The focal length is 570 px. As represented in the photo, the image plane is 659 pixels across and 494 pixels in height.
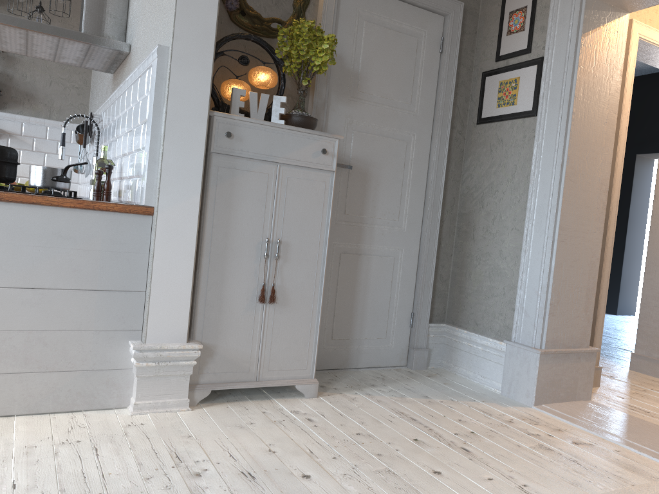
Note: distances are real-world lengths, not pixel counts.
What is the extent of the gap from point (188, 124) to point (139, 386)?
1.10 meters

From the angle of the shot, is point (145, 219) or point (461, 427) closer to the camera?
point (145, 219)

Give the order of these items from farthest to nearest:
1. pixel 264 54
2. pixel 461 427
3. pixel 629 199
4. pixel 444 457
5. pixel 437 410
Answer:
pixel 629 199 > pixel 264 54 > pixel 437 410 > pixel 461 427 > pixel 444 457

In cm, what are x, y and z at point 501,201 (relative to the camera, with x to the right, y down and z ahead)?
(88, -27, 339)

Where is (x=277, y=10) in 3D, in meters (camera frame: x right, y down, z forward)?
(-0.40, -1.24, 2.99)

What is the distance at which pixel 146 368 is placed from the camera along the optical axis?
92.2 inches

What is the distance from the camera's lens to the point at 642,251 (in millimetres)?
8016

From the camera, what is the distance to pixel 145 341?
235 centimetres

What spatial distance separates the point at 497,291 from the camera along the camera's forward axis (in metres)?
3.36

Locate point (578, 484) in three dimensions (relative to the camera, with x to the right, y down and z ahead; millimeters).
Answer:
(827, 877, 2103)

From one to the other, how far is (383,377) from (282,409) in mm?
881

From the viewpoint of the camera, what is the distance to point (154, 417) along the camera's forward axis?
7.61 ft

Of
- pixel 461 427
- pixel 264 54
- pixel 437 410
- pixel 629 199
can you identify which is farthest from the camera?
pixel 629 199

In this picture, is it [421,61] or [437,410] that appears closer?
[437,410]

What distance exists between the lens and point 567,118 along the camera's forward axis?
301cm

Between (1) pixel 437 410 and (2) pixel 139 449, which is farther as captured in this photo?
(1) pixel 437 410

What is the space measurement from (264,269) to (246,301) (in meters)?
0.17

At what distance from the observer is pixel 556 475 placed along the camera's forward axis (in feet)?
7.10

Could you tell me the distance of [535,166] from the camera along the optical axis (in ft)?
10.3

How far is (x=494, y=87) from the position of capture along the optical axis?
349 cm

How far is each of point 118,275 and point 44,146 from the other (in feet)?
11.2

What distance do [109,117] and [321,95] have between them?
56.3 inches

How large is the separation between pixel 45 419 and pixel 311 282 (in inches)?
48.6
